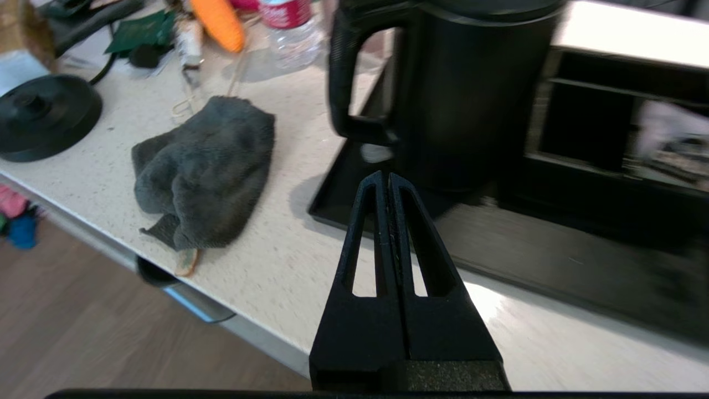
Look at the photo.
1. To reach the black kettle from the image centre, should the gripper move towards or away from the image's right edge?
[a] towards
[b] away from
a
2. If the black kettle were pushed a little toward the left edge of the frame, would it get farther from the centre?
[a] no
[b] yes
a
